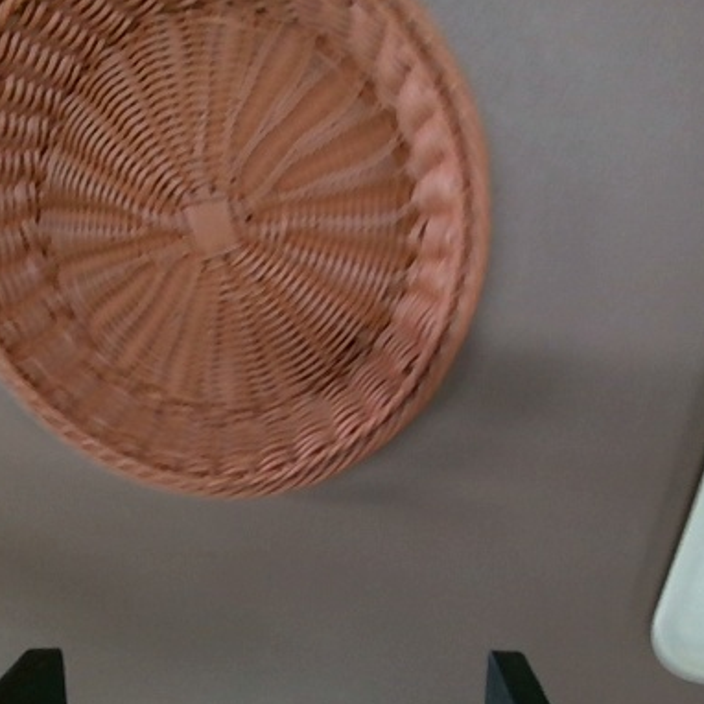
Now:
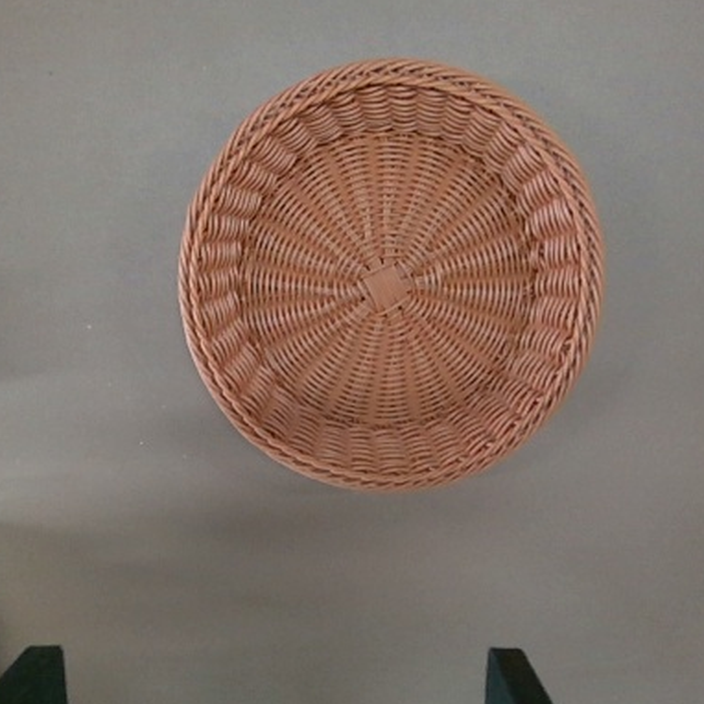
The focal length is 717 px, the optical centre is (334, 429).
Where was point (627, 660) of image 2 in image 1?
out of view
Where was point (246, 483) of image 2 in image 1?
[22, 423]
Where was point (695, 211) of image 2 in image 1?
[658, 231]
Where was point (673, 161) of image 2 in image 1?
[645, 152]
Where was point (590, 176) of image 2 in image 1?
[524, 144]
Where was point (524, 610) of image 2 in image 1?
[321, 669]
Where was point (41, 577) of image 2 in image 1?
out of view
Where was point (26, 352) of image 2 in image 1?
out of view
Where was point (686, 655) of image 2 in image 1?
out of view
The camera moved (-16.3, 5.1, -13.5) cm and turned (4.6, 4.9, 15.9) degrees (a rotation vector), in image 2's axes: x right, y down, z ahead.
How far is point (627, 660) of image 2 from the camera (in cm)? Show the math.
Match in image 1: out of view, so can't triangulate
Depth: about 62.6 cm
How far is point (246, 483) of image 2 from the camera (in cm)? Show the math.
Match in image 1: (22, 423)
Lens distortion: small
Without the rotation = (22, 423) rotated by (-4.6, -4.9, -15.9) degrees = (-37, 580)
Parallax in x = -37 - 246 = -283 px
Pixels from centre = -37 - 334 = -371 px
Depth = (focal length * move right - pixels from centre * move ahead) / parallax = (717 * (-16.3) - (-371) * (-13.5)) / (-283) = (-11687.1 - 5008.5) / (-283) = -16695.6 / (-283) = 59.0 cm
